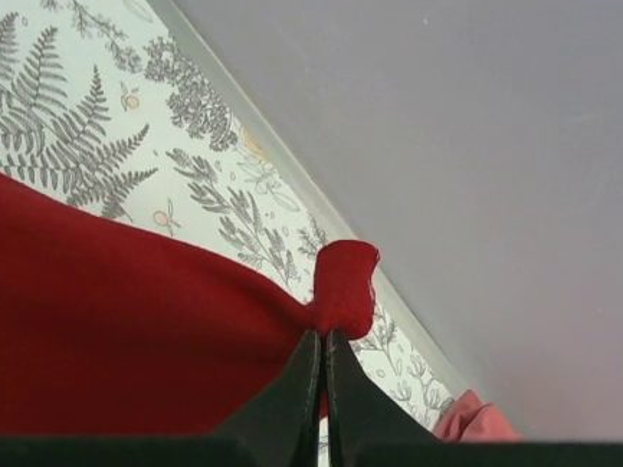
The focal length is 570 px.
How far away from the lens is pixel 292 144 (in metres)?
0.399

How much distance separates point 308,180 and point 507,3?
0.171 meters

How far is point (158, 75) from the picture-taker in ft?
1.164

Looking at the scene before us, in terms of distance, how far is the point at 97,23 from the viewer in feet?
1.129

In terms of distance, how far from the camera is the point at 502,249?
0.352 metres

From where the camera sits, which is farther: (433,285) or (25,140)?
(433,285)

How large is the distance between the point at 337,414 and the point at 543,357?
0.331 m

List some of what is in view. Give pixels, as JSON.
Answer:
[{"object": "small red tuft", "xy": [346, 288]}]

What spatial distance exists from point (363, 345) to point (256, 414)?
282 mm

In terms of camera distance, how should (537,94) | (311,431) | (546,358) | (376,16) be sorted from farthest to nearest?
(546,358), (376,16), (537,94), (311,431)

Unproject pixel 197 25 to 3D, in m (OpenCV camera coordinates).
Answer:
(-0.077, -0.141, 0.393)

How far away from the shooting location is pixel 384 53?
0.333 metres

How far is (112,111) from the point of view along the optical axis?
328mm

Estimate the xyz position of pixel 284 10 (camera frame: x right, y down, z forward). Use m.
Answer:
(-0.017, -0.137, 0.358)

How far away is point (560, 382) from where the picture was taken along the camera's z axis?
1.240 feet

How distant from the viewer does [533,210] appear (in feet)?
1.072

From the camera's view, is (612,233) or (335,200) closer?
(612,233)
